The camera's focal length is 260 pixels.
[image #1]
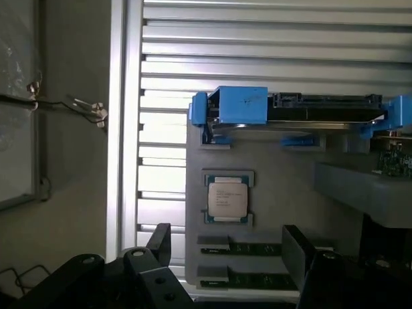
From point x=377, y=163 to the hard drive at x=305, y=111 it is one hundred seventy-six millimetres.
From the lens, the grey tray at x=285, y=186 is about two hundred ninety-six millimetres away.
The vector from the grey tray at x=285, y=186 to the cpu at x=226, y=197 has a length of sixty-eight millimetres.
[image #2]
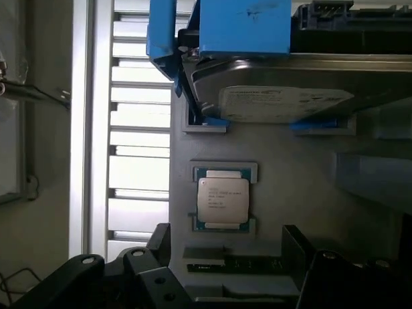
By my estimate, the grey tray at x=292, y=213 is two hundred thirty millimetres from the camera.
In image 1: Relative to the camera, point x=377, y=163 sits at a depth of two hundred sixty-nine millimetres.
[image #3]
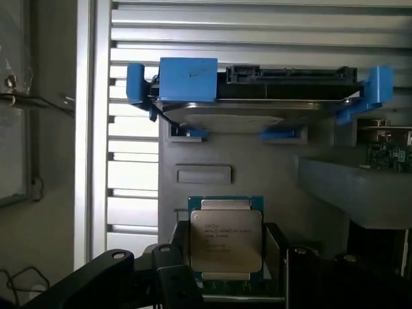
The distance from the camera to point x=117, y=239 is two hundred eighty-nine millimetres.
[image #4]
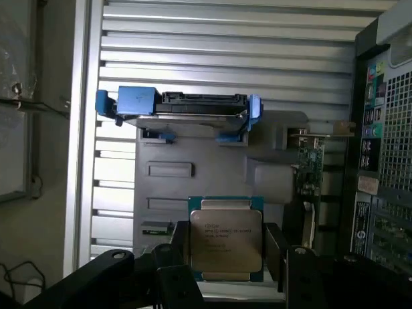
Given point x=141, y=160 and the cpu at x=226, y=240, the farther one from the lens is point x=141, y=160.
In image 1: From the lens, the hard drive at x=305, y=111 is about one hundred forty-six millimetres away.
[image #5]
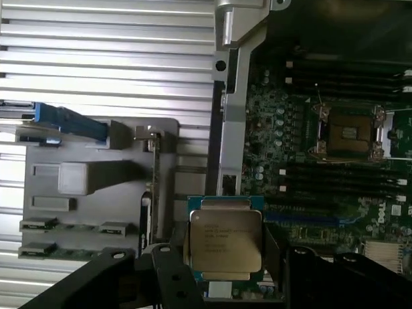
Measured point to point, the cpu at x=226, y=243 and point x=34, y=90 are three hundred eighty-eight millimetres apart.
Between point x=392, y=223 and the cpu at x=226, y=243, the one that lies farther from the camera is point x=392, y=223.
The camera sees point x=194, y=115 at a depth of three hundred seventy-three millimetres.
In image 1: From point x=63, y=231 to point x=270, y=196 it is one thousand one hundred fifty-nine millimetres.
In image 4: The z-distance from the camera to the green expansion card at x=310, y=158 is two hundred seventy-four millimetres.
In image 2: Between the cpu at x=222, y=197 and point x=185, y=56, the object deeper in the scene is the cpu at x=222, y=197.
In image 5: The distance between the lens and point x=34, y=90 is three hundred eighty-four millimetres.
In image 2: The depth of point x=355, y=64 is eighty-two millimetres.
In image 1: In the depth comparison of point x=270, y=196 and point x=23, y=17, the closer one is point x=270, y=196.
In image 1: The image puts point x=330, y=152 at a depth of two hundred ninety-three millimetres.
